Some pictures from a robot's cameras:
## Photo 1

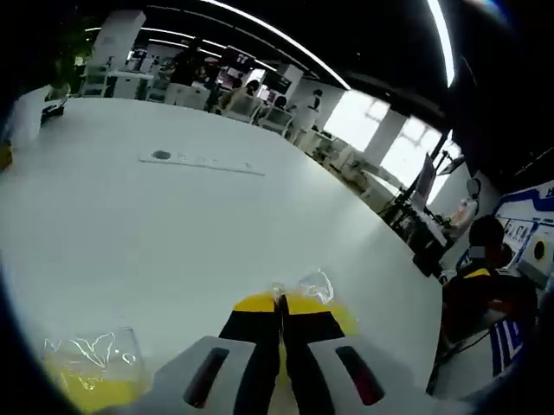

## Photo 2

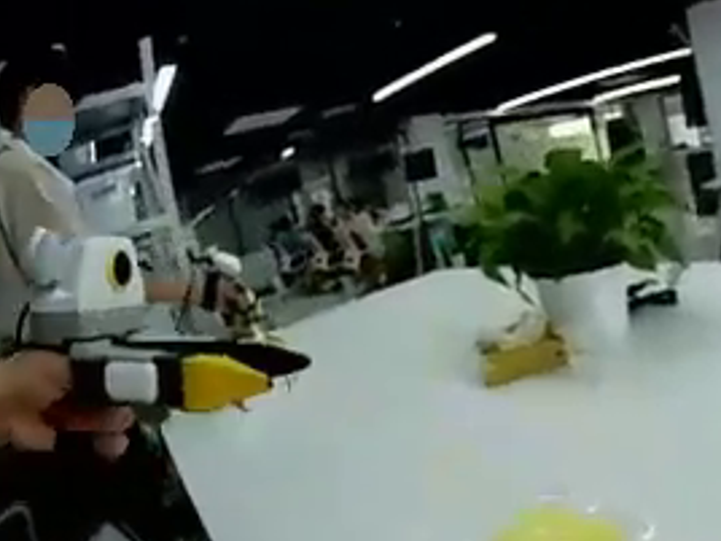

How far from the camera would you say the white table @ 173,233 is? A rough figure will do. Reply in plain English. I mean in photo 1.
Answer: About 0.2 m.
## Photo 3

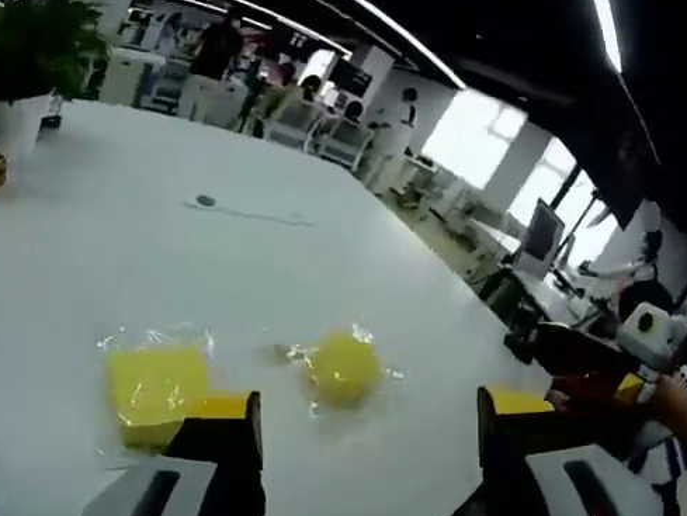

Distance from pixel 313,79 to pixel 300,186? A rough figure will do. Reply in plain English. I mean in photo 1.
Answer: The distance is about 7.0 m.
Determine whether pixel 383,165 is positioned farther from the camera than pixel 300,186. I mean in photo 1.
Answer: Yes.
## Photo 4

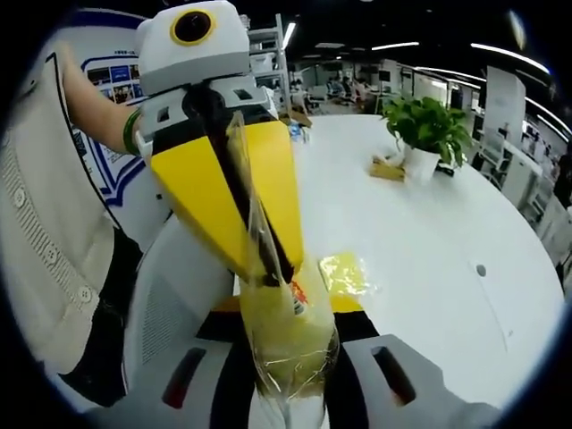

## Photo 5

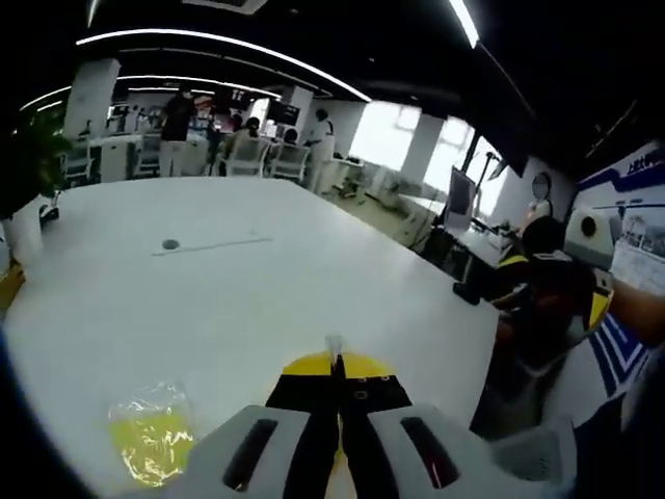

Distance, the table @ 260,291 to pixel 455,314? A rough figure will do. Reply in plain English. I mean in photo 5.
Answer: The distance is about 0.5 m.
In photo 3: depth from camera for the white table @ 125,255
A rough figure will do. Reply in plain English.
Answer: 0.3 m, roughly.
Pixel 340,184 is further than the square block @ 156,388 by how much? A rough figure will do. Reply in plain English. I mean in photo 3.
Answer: Just about 0.9 m.
